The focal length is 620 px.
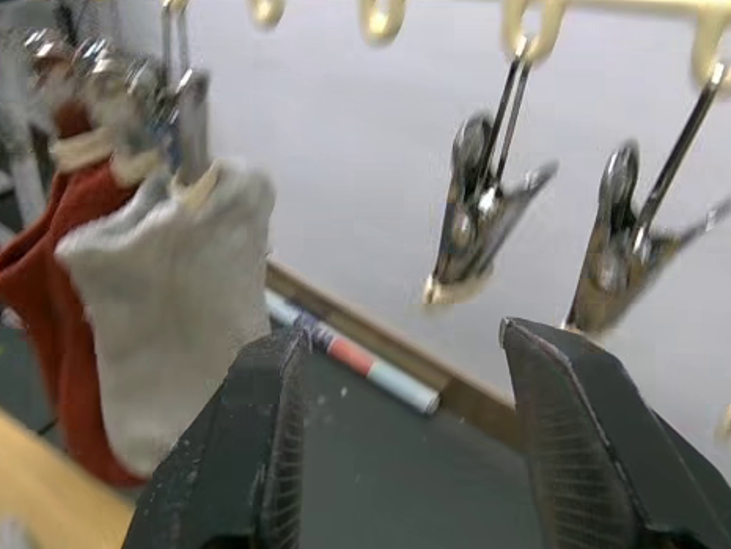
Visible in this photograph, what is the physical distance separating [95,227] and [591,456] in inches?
8.19

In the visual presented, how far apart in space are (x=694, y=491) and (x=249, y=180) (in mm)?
213

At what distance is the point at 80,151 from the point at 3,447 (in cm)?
19.3

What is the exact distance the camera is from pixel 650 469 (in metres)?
0.065

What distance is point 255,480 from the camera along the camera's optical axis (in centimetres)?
6.3

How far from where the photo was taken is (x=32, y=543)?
0.303 metres

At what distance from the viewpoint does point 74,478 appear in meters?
0.331

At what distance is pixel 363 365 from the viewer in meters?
1.163

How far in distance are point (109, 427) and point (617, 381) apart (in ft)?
0.866

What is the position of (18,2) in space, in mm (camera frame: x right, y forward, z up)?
(-493, 850, 386)

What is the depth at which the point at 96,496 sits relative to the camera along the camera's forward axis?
326 millimetres

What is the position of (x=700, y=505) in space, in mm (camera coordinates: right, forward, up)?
(34, 62, -23)

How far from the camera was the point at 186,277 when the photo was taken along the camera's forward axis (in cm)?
25.2

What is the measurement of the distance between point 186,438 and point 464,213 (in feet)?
0.671

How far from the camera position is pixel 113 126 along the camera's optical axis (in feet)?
0.744

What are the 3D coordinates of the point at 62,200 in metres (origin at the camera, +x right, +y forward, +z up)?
(-0.128, 0.254, 0.031)

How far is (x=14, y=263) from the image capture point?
26.5 cm

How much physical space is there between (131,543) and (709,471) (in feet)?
0.201
